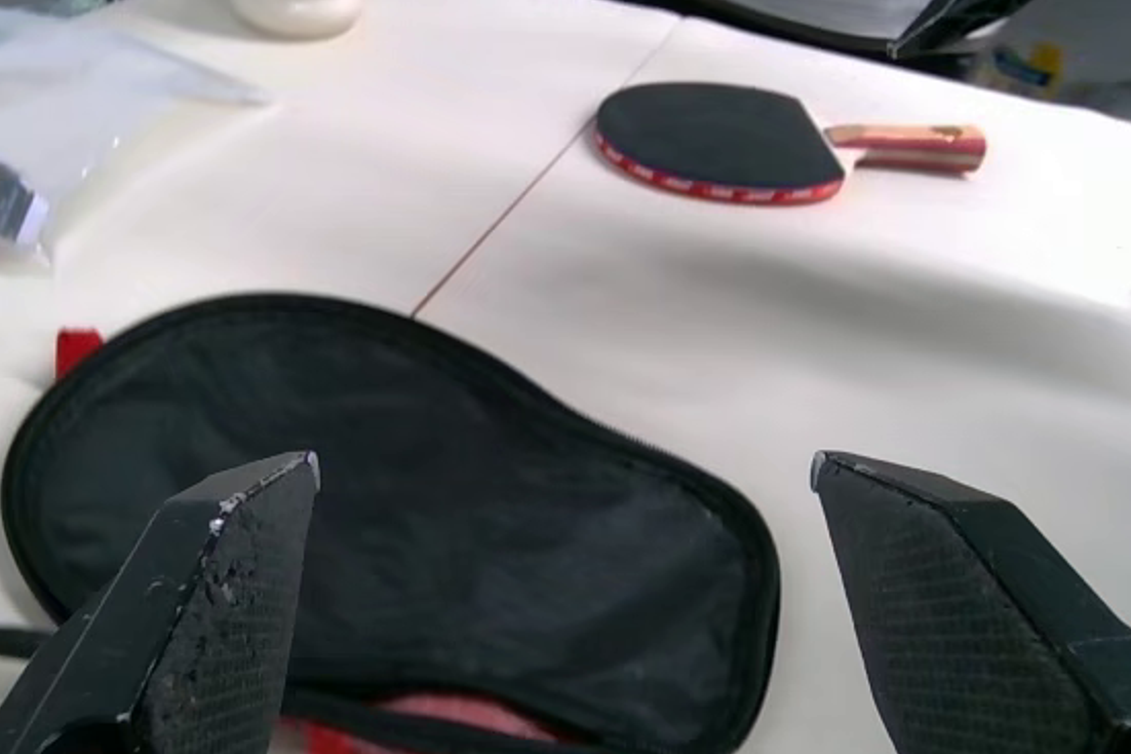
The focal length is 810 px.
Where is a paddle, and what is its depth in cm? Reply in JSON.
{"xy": [721, 138], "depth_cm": 52.0}
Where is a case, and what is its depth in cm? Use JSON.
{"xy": [388, 514], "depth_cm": 28.6}
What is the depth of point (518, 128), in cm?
52.9
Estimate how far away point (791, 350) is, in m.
0.375
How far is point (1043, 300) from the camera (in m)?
0.430
